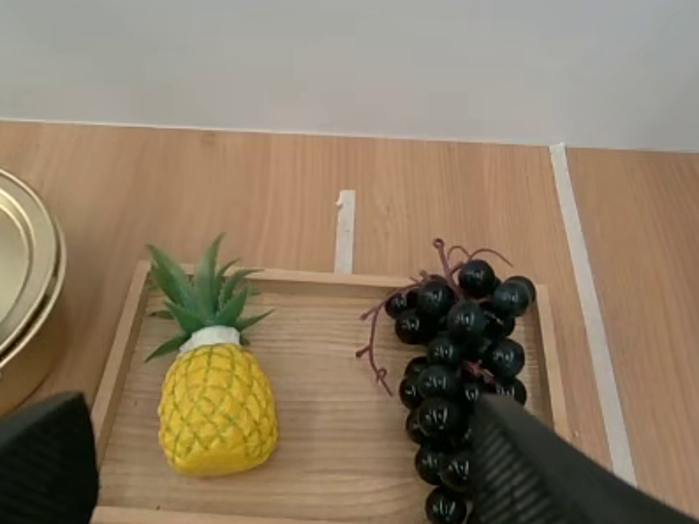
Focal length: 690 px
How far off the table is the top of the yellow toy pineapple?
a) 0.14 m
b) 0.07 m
b)

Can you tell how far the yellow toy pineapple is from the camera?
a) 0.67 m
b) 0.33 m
b)

